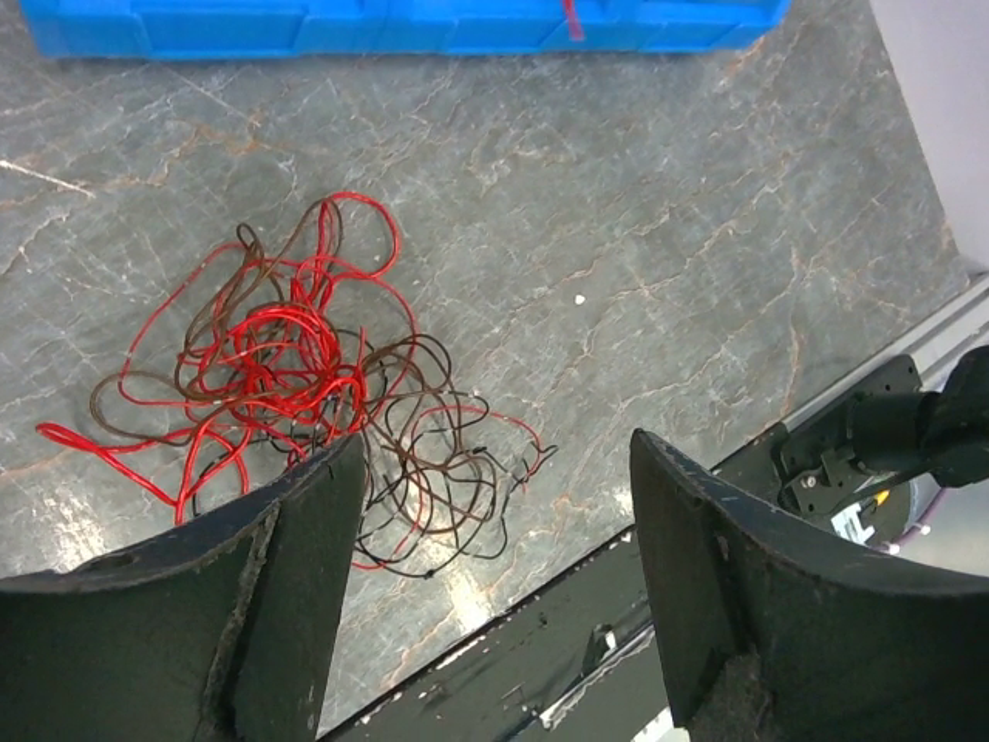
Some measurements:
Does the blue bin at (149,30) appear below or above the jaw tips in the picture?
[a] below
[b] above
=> b
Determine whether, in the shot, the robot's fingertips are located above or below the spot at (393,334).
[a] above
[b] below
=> b
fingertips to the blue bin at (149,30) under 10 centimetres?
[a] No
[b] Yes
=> a
